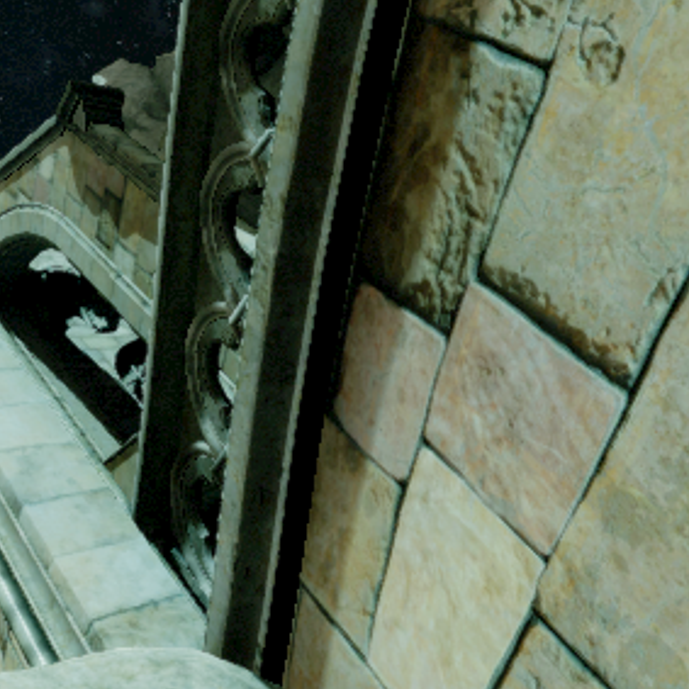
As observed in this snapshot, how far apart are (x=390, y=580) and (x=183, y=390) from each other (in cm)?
180

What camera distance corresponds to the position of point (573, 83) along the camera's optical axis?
1.98 meters

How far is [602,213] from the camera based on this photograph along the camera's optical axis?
1.93 metres

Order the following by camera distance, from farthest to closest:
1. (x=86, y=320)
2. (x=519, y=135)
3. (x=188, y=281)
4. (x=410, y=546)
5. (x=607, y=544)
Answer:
1. (x=86, y=320)
2. (x=188, y=281)
3. (x=410, y=546)
4. (x=519, y=135)
5. (x=607, y=544)

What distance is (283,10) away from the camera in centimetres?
329

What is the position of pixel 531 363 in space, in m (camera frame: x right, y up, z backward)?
(0.53, -0.06, -2.12)

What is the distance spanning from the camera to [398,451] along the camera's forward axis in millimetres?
2540

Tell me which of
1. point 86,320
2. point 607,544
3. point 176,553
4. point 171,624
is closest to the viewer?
point 607,544

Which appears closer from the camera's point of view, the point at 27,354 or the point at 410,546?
the point at 410,546

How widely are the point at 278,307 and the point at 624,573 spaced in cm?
142

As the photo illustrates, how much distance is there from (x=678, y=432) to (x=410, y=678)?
1.31 m

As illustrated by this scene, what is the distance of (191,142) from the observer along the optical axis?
3734 mm

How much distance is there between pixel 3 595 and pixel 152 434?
0.98m

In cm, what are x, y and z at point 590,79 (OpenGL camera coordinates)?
(63, 67, -194)

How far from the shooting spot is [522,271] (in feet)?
6.98

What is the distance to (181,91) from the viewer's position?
3.64 m

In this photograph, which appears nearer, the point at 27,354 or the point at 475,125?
the point at 475,125

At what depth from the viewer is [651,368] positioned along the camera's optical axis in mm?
1845

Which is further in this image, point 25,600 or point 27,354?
point 27,354

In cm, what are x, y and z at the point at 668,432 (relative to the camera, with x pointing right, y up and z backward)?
(79, -21, -182)

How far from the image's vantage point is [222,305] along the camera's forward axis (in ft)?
12.0

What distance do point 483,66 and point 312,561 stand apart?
1.82m

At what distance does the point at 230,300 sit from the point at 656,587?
2.31 meters
